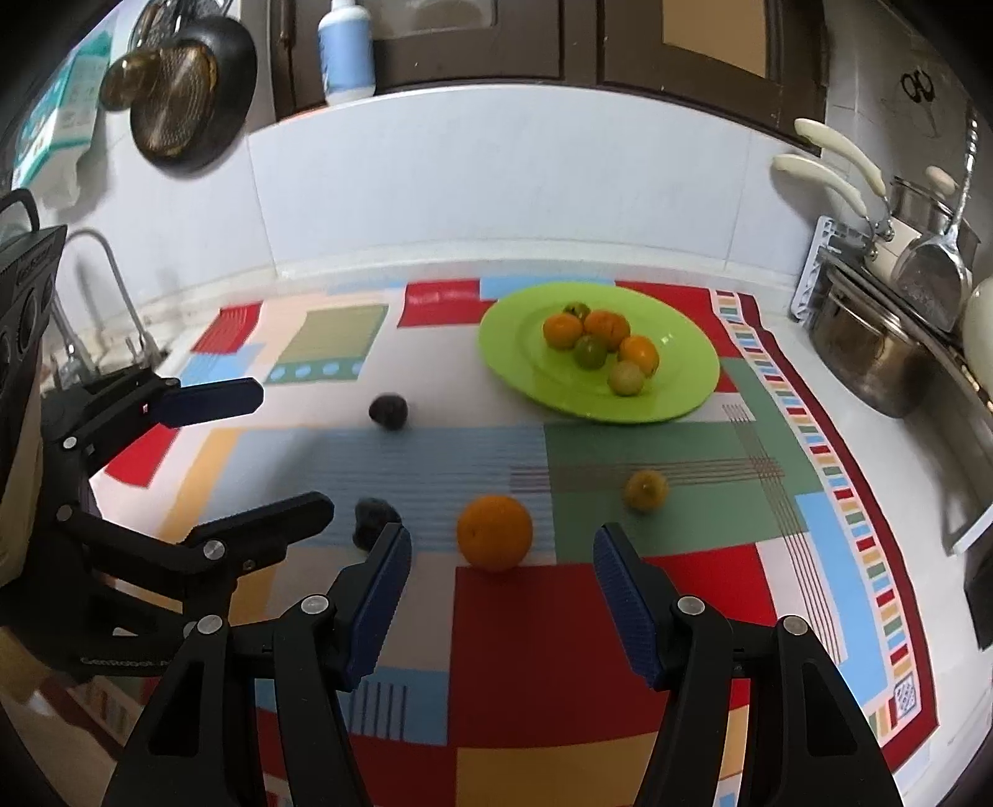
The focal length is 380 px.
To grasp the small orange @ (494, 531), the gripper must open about 0.038 m.
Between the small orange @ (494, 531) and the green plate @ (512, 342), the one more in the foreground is the small orange.
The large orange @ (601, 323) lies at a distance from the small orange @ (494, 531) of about 0.209 m.
